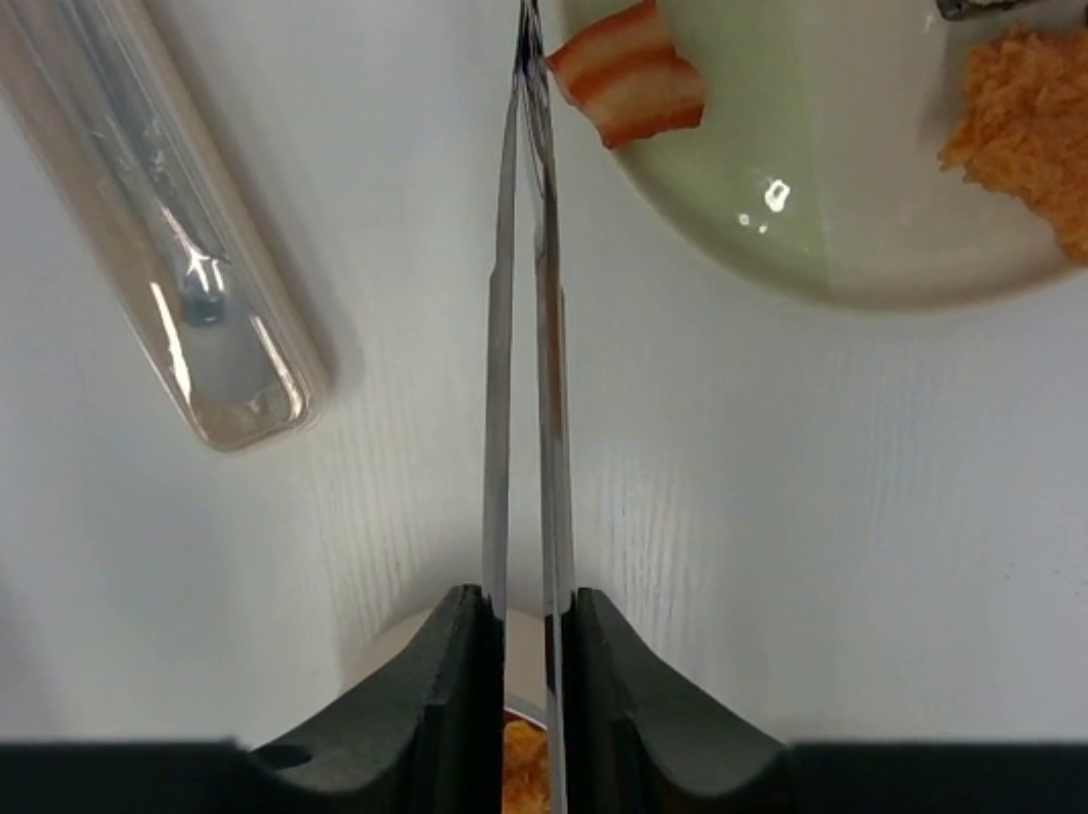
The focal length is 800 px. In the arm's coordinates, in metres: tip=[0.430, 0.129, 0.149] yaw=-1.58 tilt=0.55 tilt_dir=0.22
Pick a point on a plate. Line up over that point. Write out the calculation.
Plate: pixel (807, 182)
Where the gripper would land: (585, 425)
Offset right in the image ~ 0.065 m
Offset up in the image ~ 0.078 m
Image right, in the arm's axes = (cos(yaw), sin(yaw)) = (cos(-1.58), sin(-1.58)) = (-0.009, -1.000)
Image up, in the arm's axes = (-sin(yaw), cos(yaw)) = (1.000, -0.009)
Move = offset right * image right + offset up * image up = 0.065 * (-0.009, -1.000) + 0.078 * (1.000, -0.009) = (0.077, -0.066) m
Target = tip + move = (0.430, 0.129) + (0.077, -0.066) = (0.507, 0.063) m
Length of the move = sqrt(0.077**2 + (-0.066)**2) = 0.101 m
Lined up to begin with (within 0.02 m)? 0.101 >= 0.02, so no
